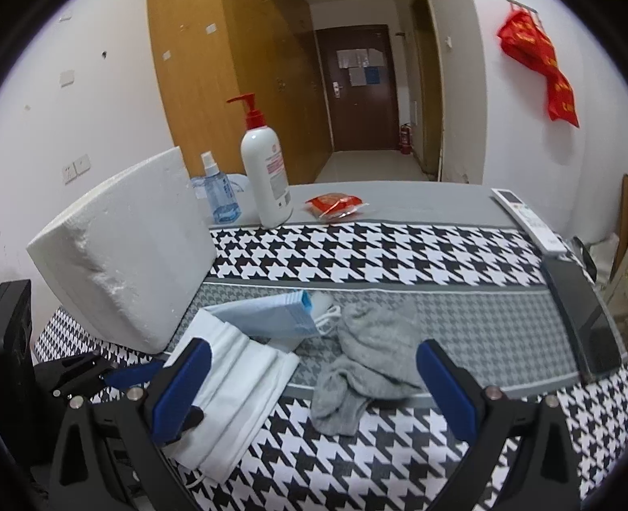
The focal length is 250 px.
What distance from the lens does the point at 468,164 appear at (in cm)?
118.1

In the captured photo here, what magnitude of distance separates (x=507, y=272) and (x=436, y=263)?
0.091 meters

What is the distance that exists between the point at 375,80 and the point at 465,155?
8.124 ft

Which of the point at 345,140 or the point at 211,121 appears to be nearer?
the point at 211,121

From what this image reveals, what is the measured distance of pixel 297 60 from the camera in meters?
1.948

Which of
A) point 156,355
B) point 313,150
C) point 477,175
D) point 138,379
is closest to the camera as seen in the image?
point 138,379

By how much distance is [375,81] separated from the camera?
280.8 cm

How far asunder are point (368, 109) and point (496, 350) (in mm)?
3741

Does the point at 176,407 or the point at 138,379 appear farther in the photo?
the point at 138,379

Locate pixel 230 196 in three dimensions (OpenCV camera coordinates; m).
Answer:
(-0.143, -0.102, 0.400)

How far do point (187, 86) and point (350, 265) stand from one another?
61.83 inches

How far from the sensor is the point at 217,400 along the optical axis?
14.3 cm

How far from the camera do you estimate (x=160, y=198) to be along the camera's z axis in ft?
0.684

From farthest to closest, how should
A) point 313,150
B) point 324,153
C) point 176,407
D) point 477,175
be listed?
point 324,153 > point 313,150 > point 477,175 > point 176,407

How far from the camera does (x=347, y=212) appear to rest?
1.109 ft

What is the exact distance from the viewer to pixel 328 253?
291 millimetres

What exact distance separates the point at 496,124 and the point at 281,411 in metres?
1.342

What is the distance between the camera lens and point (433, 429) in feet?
0.388

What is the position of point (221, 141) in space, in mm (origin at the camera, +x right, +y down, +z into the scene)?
(-558, -704, 1318)

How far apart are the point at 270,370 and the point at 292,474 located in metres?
0.080

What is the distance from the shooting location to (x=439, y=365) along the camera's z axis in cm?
8.1

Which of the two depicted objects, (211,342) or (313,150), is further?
(313,150)

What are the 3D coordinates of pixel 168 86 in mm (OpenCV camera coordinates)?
(-926, -1102, 1098)
